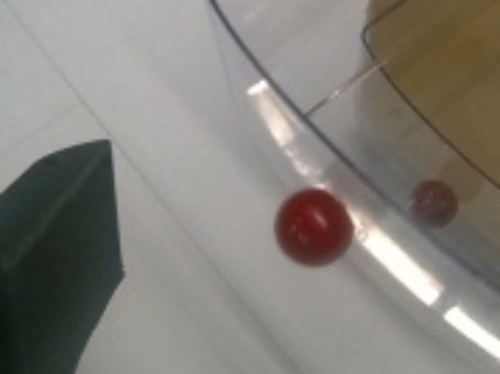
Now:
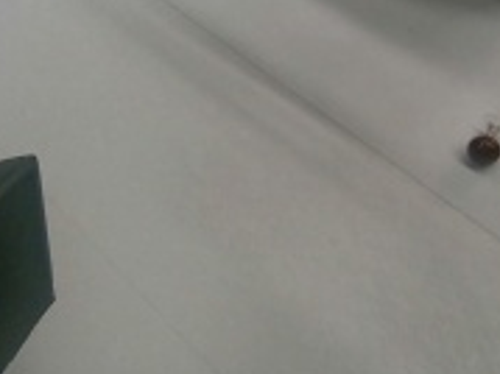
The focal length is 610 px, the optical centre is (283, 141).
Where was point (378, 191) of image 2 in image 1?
out of view
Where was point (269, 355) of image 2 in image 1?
out of view
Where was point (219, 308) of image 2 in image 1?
out of view
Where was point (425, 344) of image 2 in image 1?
out of view
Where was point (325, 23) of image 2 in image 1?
[345, 297]
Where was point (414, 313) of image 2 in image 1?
out of view
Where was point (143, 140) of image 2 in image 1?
out of view
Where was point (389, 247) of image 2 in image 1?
out of view
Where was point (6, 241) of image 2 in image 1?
on the gripper
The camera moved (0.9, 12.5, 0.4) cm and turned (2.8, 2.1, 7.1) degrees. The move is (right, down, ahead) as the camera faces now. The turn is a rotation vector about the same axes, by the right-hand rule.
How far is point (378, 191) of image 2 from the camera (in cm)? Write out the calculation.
Match in image 1: out of view, so can't triangulate
Depth ≈ 21.3 cm
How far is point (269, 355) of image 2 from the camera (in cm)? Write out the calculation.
Match in image 1: out of view, so can't triangulate
Depth ≈ 18.8 cm
